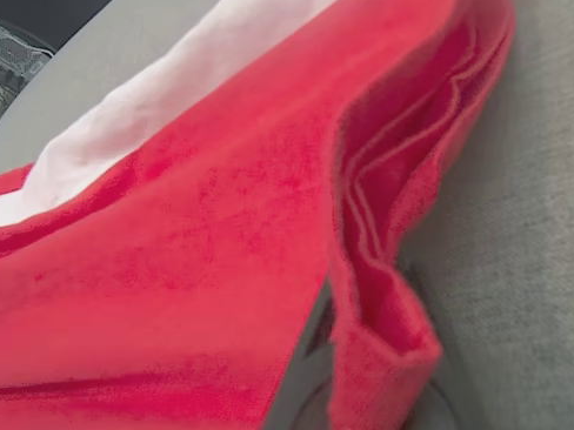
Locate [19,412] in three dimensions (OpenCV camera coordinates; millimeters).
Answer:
(-92, 69, 214)

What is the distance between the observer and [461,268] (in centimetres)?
11.6

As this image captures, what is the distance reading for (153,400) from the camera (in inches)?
6.81

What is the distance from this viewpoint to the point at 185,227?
0.603ft

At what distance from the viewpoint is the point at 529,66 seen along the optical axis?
122mm

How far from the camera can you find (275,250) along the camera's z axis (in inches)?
6.20

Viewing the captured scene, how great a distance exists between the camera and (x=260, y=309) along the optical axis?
0.151 m

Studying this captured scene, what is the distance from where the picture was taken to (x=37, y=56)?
132.3 cm

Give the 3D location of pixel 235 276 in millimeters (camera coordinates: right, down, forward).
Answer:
(-14, 17, 164)

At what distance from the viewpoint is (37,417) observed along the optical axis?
0.208 meters

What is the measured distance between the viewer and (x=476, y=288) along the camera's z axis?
11.2 cm

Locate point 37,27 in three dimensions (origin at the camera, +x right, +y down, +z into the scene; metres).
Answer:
(-0.528, -0.400, 1.310)
